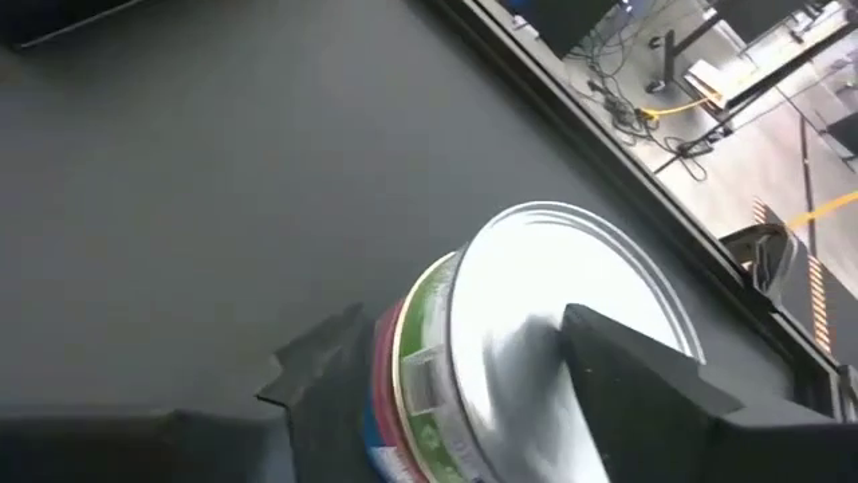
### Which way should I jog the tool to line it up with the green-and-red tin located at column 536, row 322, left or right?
right

